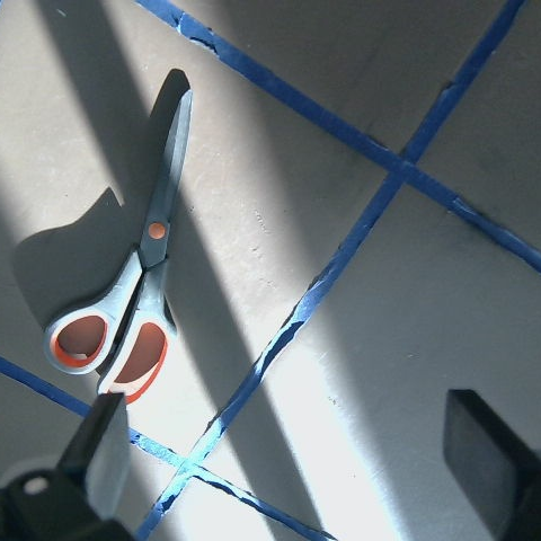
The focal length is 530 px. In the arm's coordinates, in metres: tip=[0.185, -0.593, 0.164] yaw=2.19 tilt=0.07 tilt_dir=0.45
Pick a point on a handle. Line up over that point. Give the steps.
Handle: at (79, 337)
Where the gripper would land: (276, 259)
Offset right in the image ≈ -0.122 m
Offset up in the image ≈ -0.048 m
Image right, in the arm's axes = (cos(yaw), sin(yaw)) = (cos(2.19), sin(2.19)) = (-0.580, 0.814)
Image up, in the arm's axes = (-sin(yaw), cos(yaw)) = (-0.814, -0.580)
Move = offset right × image right + offset up × image up = -0.122 × (-0.580, 0.814) + (-0.048) × (-0.814, -0.580) = (0.110, -0.071) m
New position = tip + move = (0.185, -0.593) + (0.110, -0.071) = (0.295, -0.664) m
Distance to move = √(0.110² + (-0.071)²) = 0.131 m
Lined up already (within 0.02 m)? 0.131 ≥ 0.02, so no
